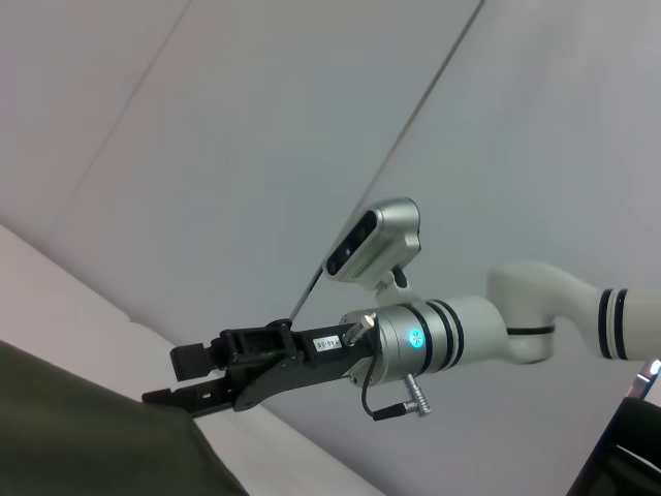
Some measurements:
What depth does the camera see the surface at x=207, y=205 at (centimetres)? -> 90.2 cm.
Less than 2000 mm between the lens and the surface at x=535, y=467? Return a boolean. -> True
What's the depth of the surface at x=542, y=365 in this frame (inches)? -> 31.3 in.
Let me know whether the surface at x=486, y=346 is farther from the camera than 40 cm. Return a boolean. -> True
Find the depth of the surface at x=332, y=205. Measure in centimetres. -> 85.9 cm.
